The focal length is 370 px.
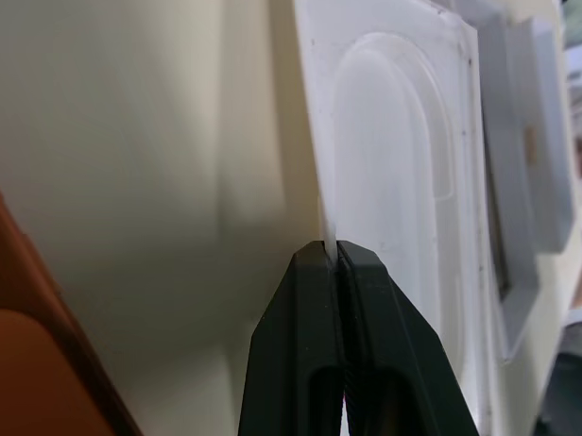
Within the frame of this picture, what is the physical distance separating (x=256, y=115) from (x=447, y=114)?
100mm

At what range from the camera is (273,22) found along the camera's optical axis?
4.05 inches

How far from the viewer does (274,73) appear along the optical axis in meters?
0.102

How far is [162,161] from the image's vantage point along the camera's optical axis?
7.8 centimetres

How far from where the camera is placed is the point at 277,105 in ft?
0.335

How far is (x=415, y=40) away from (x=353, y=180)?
71 millimetres

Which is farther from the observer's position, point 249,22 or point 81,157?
point 249,22

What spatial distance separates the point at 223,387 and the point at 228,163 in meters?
0.052

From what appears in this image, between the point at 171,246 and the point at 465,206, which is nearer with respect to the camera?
the point at 171,246

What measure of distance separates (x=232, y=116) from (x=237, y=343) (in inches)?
2.17

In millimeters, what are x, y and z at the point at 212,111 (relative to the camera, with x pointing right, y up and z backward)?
(-19, 25, -88)

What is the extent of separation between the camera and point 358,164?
0.120 meters

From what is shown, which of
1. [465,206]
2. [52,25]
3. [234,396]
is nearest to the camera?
[52,25]

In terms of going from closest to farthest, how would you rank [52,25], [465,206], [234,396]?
[52,25], [234,396], [465,206]

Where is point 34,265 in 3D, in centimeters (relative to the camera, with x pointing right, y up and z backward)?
(-4.2, -0.8, -6.1)

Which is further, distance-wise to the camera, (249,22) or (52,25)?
(249,22)

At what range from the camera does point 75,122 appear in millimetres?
67

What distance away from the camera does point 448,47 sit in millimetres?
164

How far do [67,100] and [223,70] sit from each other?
0.037 metres

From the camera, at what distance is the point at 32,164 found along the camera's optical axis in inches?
2.45

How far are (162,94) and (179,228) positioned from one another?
2.9 centimetres

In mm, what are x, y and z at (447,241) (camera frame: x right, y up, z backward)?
(65, -10, -155)

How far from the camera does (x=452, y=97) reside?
0.164 metres
